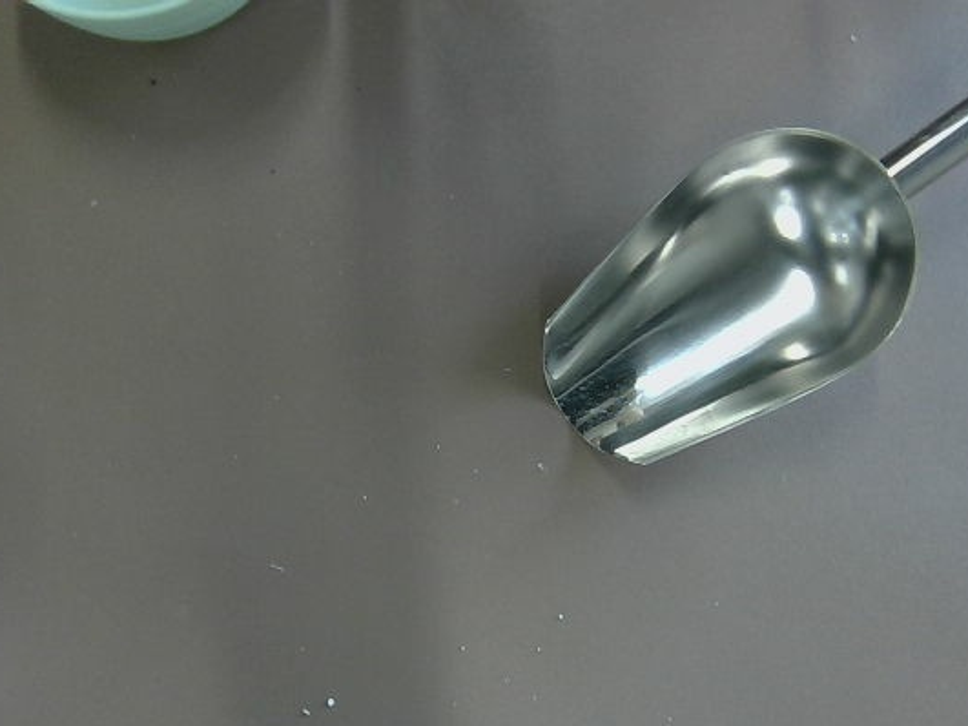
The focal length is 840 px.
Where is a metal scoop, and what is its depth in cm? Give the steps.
Position in the image: (764, 278)
Edge pixels: (761, 134), (898, 317)
Apparent size = √((898 − 761)² + (317 − 134)²) = 229 px
Actual size ≈ 8.6 cm
Distance = focal length × actual size / apparent size = 840 × 8.6 / 229 = 31.5 cm
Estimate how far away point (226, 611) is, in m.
0.35
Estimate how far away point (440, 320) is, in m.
0.35
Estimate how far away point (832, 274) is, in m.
0.33
